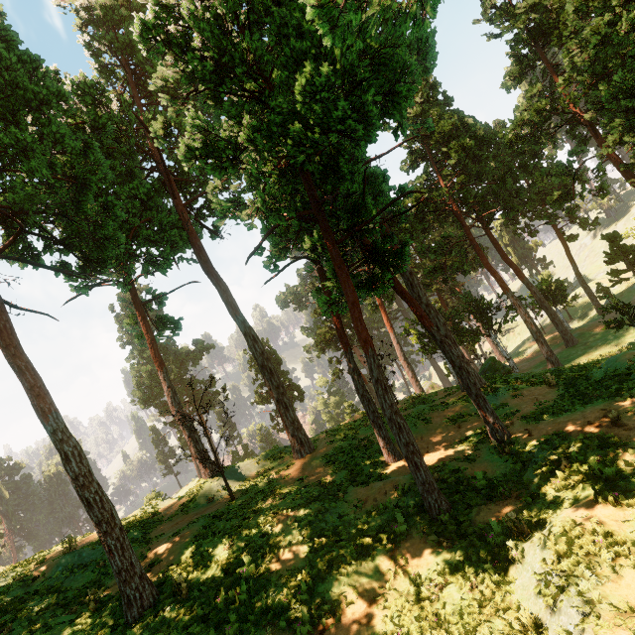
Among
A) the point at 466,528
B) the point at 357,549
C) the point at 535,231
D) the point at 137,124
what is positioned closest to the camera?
the point at 466,528

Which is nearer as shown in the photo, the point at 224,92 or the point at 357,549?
the point at 224,92

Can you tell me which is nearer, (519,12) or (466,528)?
(466,528)

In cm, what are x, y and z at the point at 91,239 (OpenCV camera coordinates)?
(-1025, -354, 1442)

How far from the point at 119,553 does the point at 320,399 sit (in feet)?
200

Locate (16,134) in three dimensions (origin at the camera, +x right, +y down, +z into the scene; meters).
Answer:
(-11.29, -6.86, 11.91)

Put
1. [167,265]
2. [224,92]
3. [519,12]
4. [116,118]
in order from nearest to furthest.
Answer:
1. [224,92]
2. [167,265]
3. [116,118]
4. [519,12]

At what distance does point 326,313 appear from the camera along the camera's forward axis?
42.3 feet

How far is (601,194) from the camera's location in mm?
28453

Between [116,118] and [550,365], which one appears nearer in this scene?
[116,118]

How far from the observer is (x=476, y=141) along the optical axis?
32781mm

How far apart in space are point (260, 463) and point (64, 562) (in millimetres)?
10950

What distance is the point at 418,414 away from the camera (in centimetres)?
2059

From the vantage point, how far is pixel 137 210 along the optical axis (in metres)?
22.0

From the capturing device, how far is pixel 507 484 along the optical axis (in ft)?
36.2

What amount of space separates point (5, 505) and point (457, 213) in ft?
363

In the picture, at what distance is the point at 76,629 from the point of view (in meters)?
11.0

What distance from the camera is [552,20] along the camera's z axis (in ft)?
94.0

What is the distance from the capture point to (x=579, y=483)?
8.74 m

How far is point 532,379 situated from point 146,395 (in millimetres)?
54455

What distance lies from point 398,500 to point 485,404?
19.0 feet

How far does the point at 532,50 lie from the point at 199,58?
134 ft

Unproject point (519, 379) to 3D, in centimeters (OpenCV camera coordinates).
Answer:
(1365, 419, 2147)
